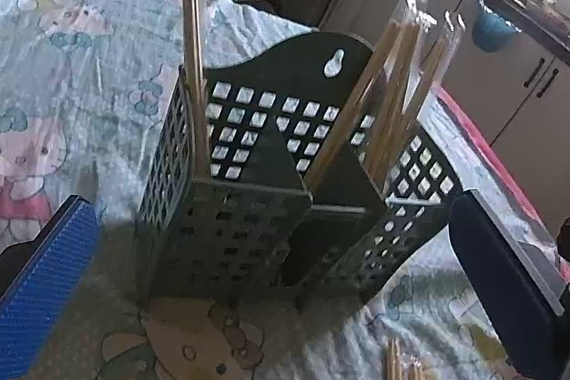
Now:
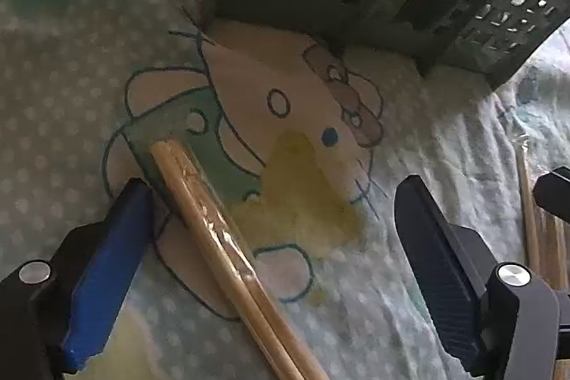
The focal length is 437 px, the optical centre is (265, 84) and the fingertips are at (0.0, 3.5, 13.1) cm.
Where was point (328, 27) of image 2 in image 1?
[224, 293]
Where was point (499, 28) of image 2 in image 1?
[353, 271]
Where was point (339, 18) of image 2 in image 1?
[230, 289]
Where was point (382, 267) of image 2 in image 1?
out of view
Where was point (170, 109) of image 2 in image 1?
[126, 358]
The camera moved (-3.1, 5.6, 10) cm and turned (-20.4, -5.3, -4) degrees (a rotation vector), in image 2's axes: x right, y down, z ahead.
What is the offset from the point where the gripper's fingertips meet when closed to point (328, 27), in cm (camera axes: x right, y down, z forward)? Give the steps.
Same point in image 1: (224, 293)
Lens distortion: too large to triangulate
Depth ≈ 16.9 cm
Right of the camera = (x − centre x) × depth / focal length = (328 − 265) × 16.9 / 437 = 2.4 cm
Down from the camera = (y − centre y) × depth / focal length = (27 − 84) × 16.9 / 437 = -2.2 cm
Offset = (right, down, depth) − fingertips = (2.4, -2.2, 16.9) − (0.0, 3.5, 13.1) = (2.4, -5.7, 3.8) cm
Would closing now pinch that exact spot? no
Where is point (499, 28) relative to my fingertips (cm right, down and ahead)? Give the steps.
Same point in image 1: (353, 271)
Lens distortion: too large to triangulate
Depth ≈ 18.2 cm
Right of the camera ≈ 10.9 cm
Down from the camera ≈ -2.6 cm
Offset = (right, down, depth) − fingertips = (10.9, -2.6, 18.2) − (0.0, 3.5, 13.1) = (10.9, -6.1, 5.1) cm
Would closing now pinch that exact spot? no
